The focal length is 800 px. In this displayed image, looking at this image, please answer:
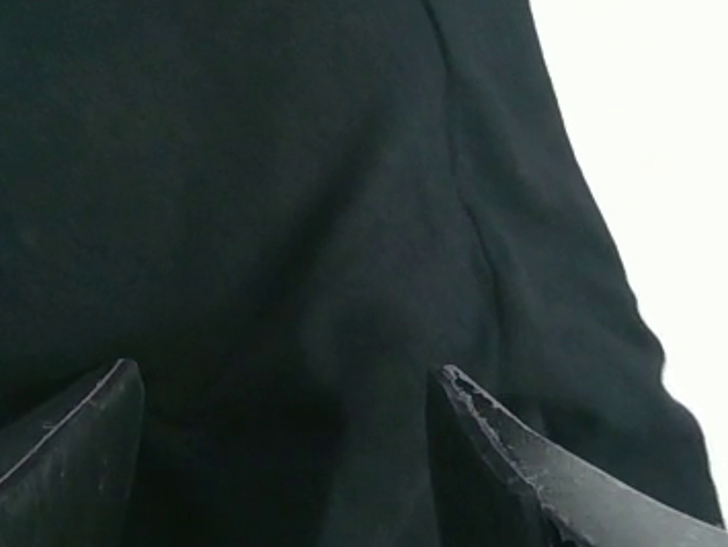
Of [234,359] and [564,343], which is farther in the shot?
[564,343]

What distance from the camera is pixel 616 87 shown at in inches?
9.64

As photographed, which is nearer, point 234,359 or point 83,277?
point 83,277

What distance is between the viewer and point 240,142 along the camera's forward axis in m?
0.179

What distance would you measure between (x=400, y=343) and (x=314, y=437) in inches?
1.28

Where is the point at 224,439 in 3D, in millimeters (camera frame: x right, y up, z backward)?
(-31, -37, -178)

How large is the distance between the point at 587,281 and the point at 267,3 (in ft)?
0.412

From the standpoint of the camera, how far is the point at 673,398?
264 millimetres

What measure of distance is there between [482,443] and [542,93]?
0.157 meters

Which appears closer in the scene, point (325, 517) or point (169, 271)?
point (169, 271)

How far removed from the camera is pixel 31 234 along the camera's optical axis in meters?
0.145

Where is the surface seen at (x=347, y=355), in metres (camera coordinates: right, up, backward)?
(-0.004, -0.020, -0.193)

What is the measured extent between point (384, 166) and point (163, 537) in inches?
4.05

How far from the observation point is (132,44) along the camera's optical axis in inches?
6.41

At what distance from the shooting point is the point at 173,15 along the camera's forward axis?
169 millimetres

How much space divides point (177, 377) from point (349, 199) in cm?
6.2

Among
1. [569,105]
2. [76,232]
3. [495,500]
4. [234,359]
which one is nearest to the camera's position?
[495,500]

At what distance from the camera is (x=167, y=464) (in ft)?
0.558

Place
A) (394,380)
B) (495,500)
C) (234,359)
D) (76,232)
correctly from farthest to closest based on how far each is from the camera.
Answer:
(394,380) → (234,359) → (76,232) → (495,500)

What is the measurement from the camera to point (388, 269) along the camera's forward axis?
20.1 cm

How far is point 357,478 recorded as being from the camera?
198 millimetres

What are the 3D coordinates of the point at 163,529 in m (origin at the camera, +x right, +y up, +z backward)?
(-0.043, -0.055, -0.172)

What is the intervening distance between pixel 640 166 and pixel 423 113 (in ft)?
0.268
